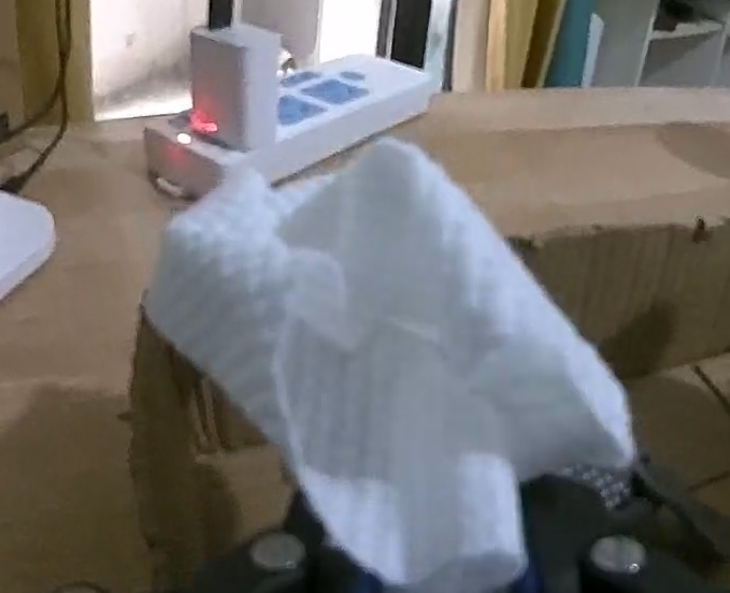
What's the distance to the white waffle-textured cloth near (390, 324) from the camera position in millimeters? Roughly is fine. Use a full sentence.
Answer:
Measured from the camera, the white waffle-textured cloth near (390, 324) is 88 mm away.
What's the distance to the open cardboard box near (713, 260) from the camera position in millimeters? Roughly is fine. Use a full sentence.
Answer:
Measured from the camera, the open cardboard box near (713, 260) is 217 mm away.
What's the distance to the surface at (339, 499) from the camera position in millimeters? Roughly is fine. Use a full sentence.
Answer:
Measured from the camera, the surface at (339, 499) is 78 mm away.
What's the distance to the surface at (219, 348) from the camera position in millimeters? Roughly is fine. Use a full sentence.
Answer:
Measured from the camera, the surface at (219, 348) is 93 mm away.
What's the distance to the surface at (62, 358) from the camera position in millimeters? Roughly is fine. Use a full sentence.
Answer:
Measured from the camera, the surface at (62, 358) is 236 mm away.
What's the distance to the surface at (491, 133) from the camera position in millimeters? Roughly is fine. Use a full sentence.
Answer:
Measured from the camera, the surface at (491, 133) is 417 mm away.
depth from camera for the surface at (273, 147)
(in millimeters) Roughly is fine. Use a full sentence.
Answer:
Seen from the camera, the surface at (273, 147) lies at a depth of 332 mm.
Please report the distance between the lens and the surface at (282, 413). (in millimeters) Roughly is fine. Use a full sentence.
Answer:
Along the camera's viewing axis, the surface at (282, 413) is 84 mm out.
